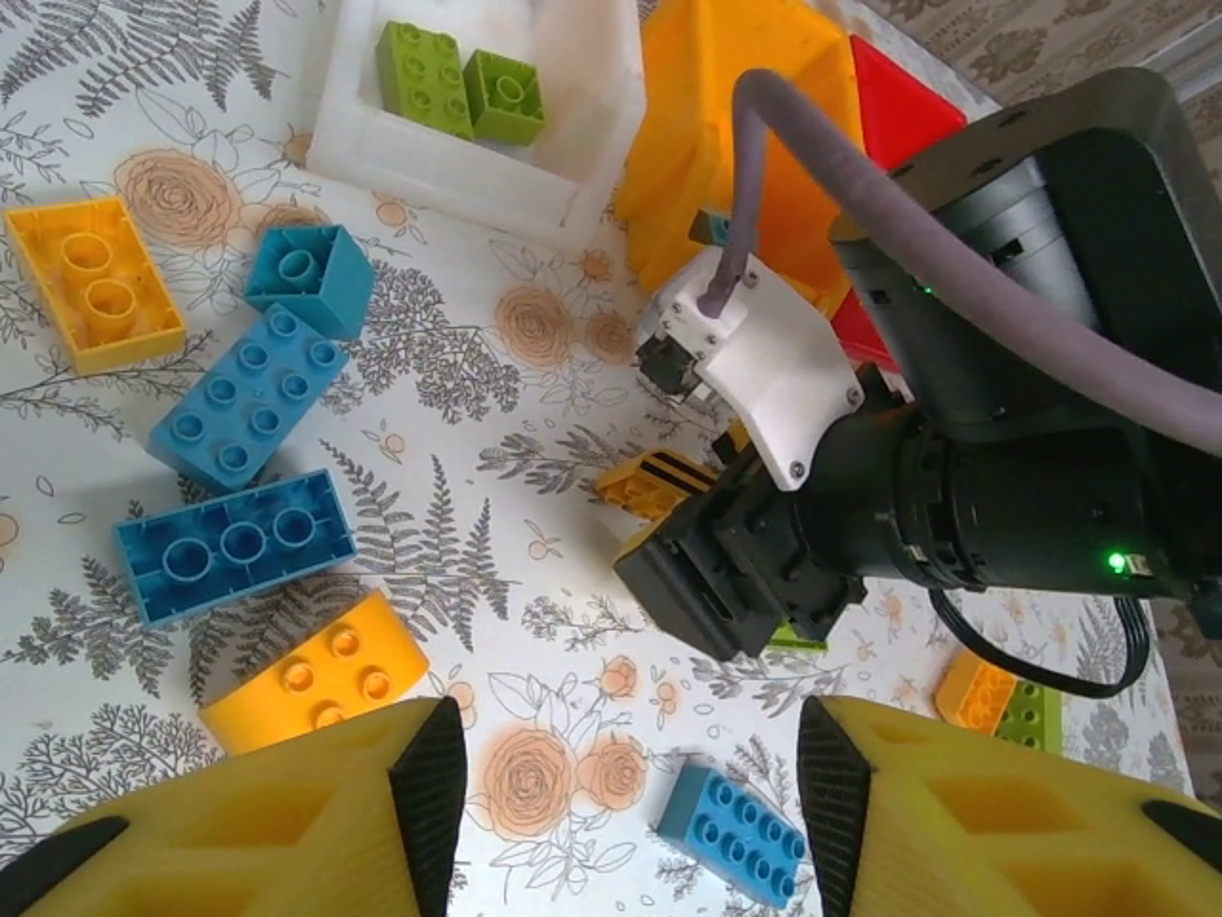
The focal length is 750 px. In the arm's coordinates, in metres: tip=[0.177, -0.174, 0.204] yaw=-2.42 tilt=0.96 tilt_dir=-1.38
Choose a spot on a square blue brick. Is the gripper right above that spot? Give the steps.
Square blue brick: pixel (312, 268)
Spot straight below the gripper: (284, 725)
Error right in the picture ≈ -0.016 m, ignoring height (the point only appears right of the landing spot because of the viewpoint)
Error up in the picture ≈ 0.155 m
Picture right, in the arm's axes = (cos(yaw), sin(yaw)) = (cos(-2.42), sin(-2.42)) = (-0.751, -0.661)
Picture up, in the arm's axes = (-sin(yaw), cos(yaw)) = (0.661, -0.751)
Move = error right · picture right + error up · picture up = -0.016 · (-0.751, -0.661) + 0.155 · (0.661, -0.751) = (0.114, -0.106) m
Goal = tip + move = (0.177, -0.174) + (0.114, -0.106) = (0.291, -0.280) m
Distance to move = √(0.114² + (-0.106)²) = 0.156 m
Lined up (within 0.02 m)? 0.156 ≥ 0.02, so no
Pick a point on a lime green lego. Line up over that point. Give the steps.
Lime green lego: pixel (417, 62)
Spot straight below the gripper: (284, 725)
Error right in the picture ≈ 0.013 m
Error up in the picture ≈ 0.268 m
Picture right, in the arm's axes = (cos(yaw), sin(yaw)) = (cos(-2.42), sin(-2.42)) = (-0.751, -0.661)
Picture up, in the arm's axes = (-sin(yaw), cos(yaw)) = (0.661, -0.751)
Move = error right · picture right + error up · picture up = 0.013 · (-0.751, -0.661) + 0.268 · (0.661, -0.751) = (0.167, -0.210) m
Goal = tip + move = (0.177, -0.174) + (0.167, -0.210) = (0.344, -0.384) m
Distance to move = √(0.167² + (-0.210)²) = 0.268 m
Lined up already (within 0.02 m)? 0.268 ≥ 0.02, so no
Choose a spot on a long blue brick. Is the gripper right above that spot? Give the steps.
Long blue brick: pixel (222, 549)
Spot straight below the gripper: (284, 725)
Error right in the picture ≈ -0.029 m
Error up in the picture ≈ 0.051 m
Picture right, in the arm's axes = (cos(yaw), sin(yaw)) = (cos(-2.42), sin(-2.42)) = (-0.751, -0.661)
Picture up, in the arm's axes = (-sin(yaw), cos(yaw)) = (0.661, -0.751)
Move = error right · picture right + error up · picture up = -0.029 · (-0.751, -0.661) + 0.051 · (0.661, -0.751) = (0.055, -0.019) m
Goal = tip + move = (0.177, -0.174) + (0.055, -0.019) = (0.232, -0.193) m
Distance to move = √(0.055² + (-0.019)²) = 0.058 m
Lined up (within 0.02 m)? 0.058 ≥ 0.02, so no
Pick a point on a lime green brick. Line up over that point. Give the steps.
Lime green brick: pixel (1028, 725)
Spot straight below the gripper: (284, 725)
Error right in the picture ≈ 0.418 m
Error up in the picture ≈ -0.006 m
Picture right, in the arm's axes = (cos(yaw), sin(yaw)) = (cos(-2.42), sin(-2.42)) = (-0.751, -0.661)
Picture up, in the arm's axes = (-sin(yaw), cos(yaw)) = (0.661, -0.751)
Move = error right · picture right + error up · picture up = 0.418 · (-0.751, -0.661) + (-0.006) · (0.661, -0.751) = (-0.318, -0.272) m
Goal = tip + move = (0.177, -0.174) + (-0.318, -0.272) = (-0.141, -0.446) m
Distance to move = √((-0.318)² + (-0.272)²) = 0.418 m
Lined up already (within 0.02 m)? 0.418 ≥ 0.02, so no
